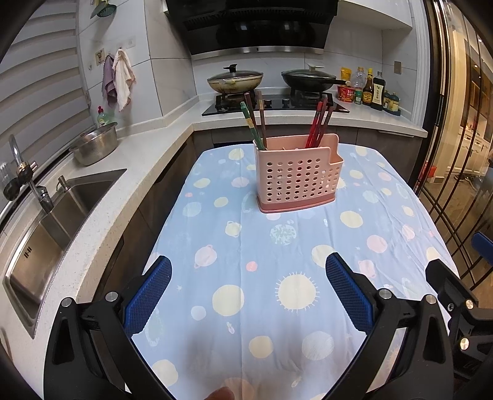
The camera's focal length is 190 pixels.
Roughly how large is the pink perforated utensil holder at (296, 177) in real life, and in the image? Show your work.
Actual span ≈ 15.2 cm
Edge pixels: (297, 135), (302, 209)
Apparent span = √((302 − 297)² + (209 − 135)²) = 74 px
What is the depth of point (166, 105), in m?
0.800
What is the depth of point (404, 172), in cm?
88.7
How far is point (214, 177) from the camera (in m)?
0.527
